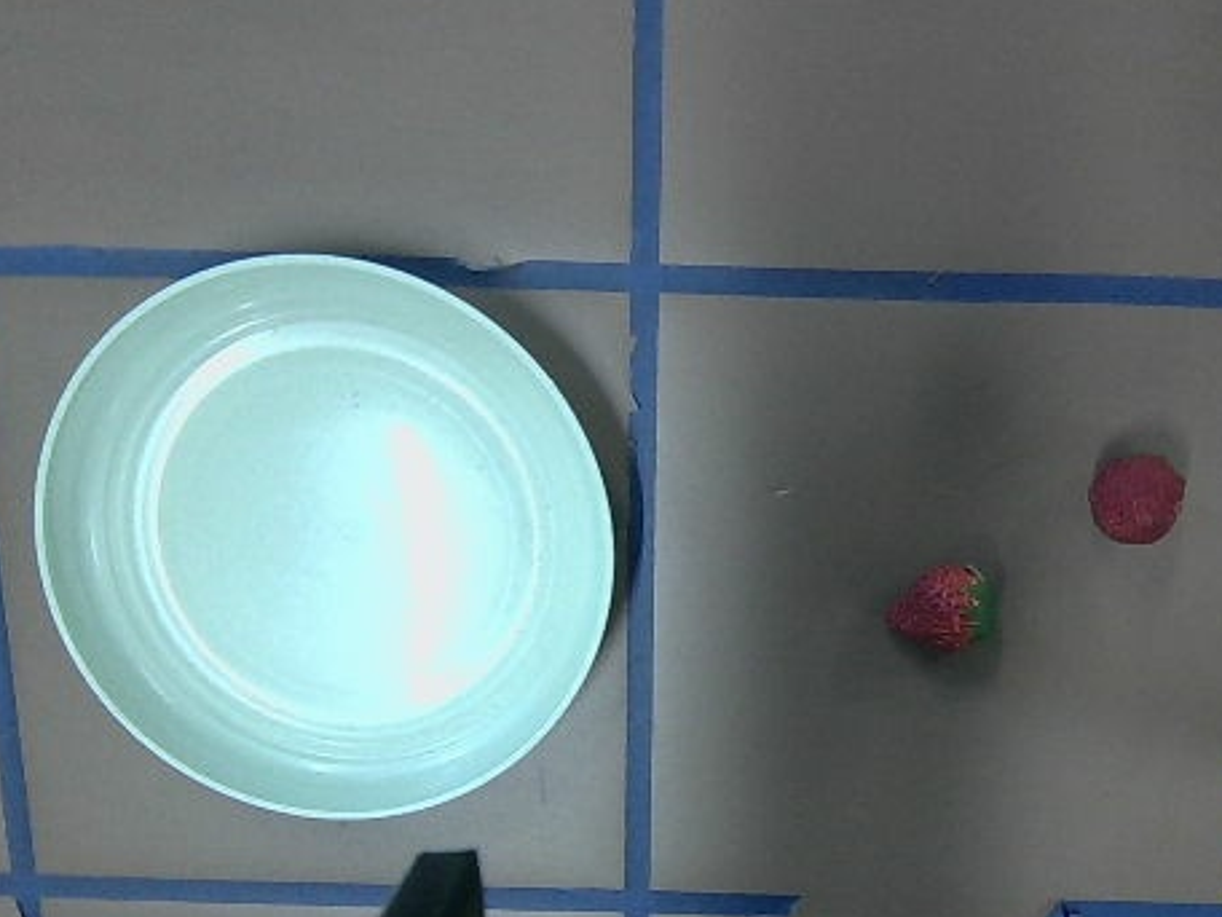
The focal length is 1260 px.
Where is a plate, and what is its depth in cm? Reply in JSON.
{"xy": [325, 532], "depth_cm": 44.3}
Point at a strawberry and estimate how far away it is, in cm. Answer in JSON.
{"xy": [944, 612], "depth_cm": 42.8}
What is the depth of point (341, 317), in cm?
41.8
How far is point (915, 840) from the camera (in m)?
0.48
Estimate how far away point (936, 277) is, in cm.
42.5
